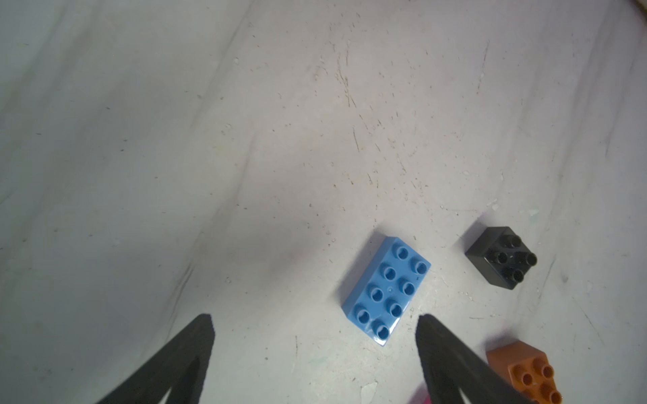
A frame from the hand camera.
Suppose the image is a map with north at the top. Is the blue brick at pixel (378, 300) north of the orange-brown brick at pixel (520, 362)?
Answer: Yes.
If a robot correctly reported which side of the blue brick at pixel (378, 300) the orange-brown brick at pixel (520, 362) is on, what did it report, right or left?
Answer: Right.
After img = np.flipud(img), which side of the blue brick at pixel (378, 300) is the orange-brown brick at pixel (520, 362) on, left or right?
Answer: Right.
